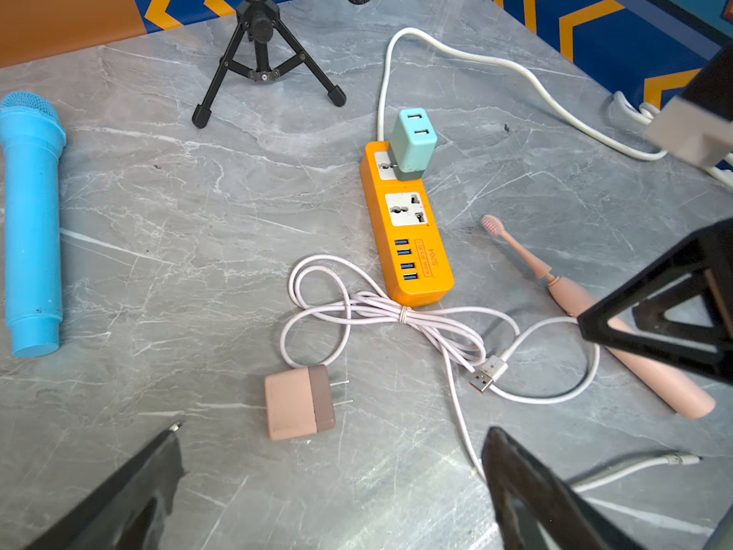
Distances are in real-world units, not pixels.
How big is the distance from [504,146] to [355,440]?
1.160ft

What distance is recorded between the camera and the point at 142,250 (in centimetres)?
25.8

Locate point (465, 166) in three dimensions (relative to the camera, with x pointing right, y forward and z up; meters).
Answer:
(0.111, 0.370, 0.118)

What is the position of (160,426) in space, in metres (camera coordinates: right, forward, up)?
(-0.149, 0.212, -0.102)

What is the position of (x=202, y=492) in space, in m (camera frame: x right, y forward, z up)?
(-0.112, 0.203, -0.138)

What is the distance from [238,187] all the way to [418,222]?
0.597 feet

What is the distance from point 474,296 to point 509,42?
1.368ft

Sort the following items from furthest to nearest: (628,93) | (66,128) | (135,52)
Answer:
(628,93) > (135,52) > (66,128)

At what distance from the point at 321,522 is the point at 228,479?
6.9 centimetres

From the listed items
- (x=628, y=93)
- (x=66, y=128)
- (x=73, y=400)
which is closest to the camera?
(x=73, y=400)

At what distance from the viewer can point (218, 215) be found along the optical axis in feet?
0.938

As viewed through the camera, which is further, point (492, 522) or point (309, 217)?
point (309, 217)

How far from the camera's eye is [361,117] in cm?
37.4

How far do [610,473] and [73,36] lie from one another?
70.5 cm

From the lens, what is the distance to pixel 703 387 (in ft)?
1.008

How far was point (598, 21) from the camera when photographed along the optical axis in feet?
1.695

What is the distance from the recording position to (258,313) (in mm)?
257

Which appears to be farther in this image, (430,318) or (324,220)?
(324,220)

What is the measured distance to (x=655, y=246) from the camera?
0.369 metres

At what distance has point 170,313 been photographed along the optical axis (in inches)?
9.56

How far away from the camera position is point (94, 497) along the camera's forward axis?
0.062 meters

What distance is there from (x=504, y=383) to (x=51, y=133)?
45.4 centimetres

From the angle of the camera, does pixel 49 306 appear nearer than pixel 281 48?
Yes
